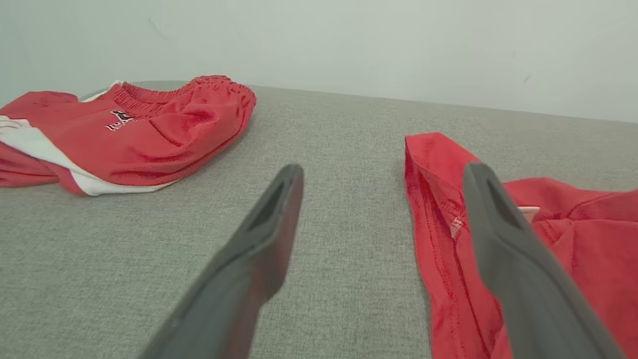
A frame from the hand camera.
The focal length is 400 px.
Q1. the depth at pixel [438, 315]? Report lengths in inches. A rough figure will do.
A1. Around 8 inches.

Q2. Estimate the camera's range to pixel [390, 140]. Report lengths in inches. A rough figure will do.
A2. Around 14 inches.

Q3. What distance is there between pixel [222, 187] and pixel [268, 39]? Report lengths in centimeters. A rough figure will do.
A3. Around 38 centimeters.

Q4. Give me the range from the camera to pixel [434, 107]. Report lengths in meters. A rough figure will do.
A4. Around 0.45 meters.

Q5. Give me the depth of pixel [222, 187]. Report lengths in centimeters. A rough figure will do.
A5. Around 31 centimeters.

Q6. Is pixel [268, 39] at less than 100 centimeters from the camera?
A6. Yes.

